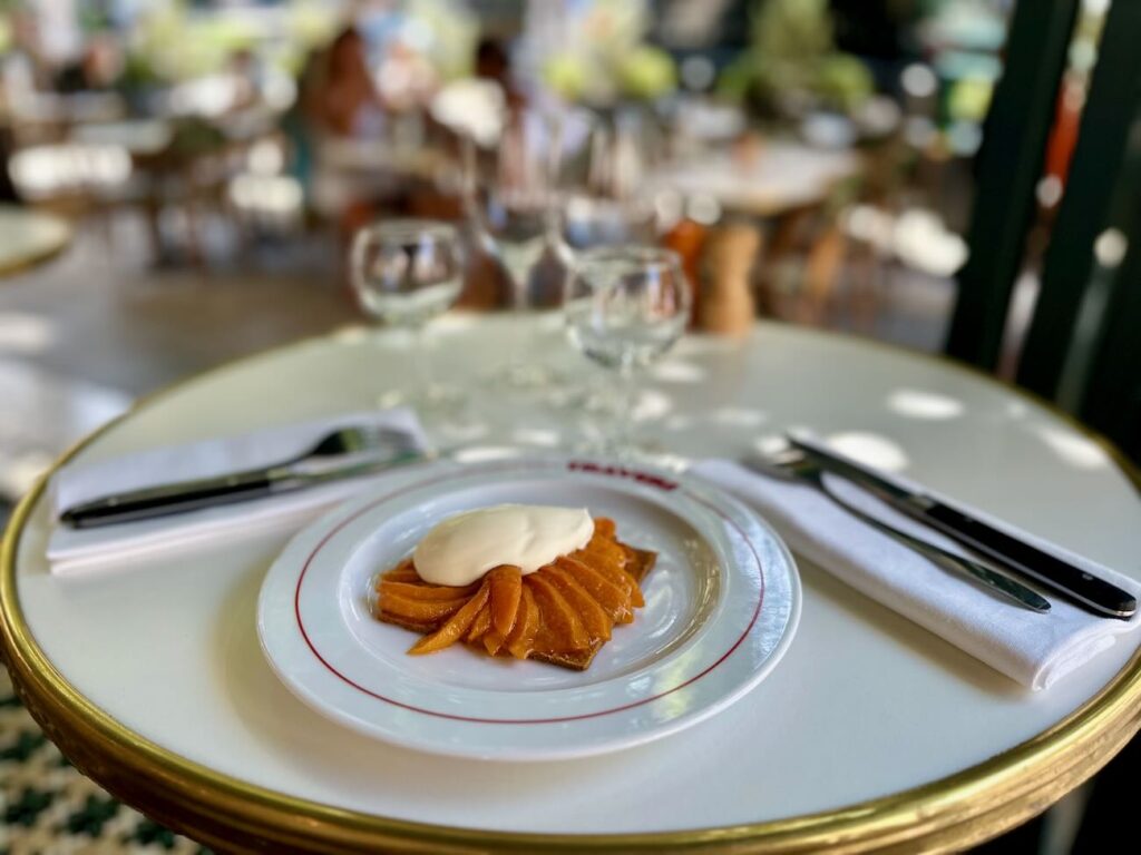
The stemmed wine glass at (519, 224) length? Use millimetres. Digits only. 178
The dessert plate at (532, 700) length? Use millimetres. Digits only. 228
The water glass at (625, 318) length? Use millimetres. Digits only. 110
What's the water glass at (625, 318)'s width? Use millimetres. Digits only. 63
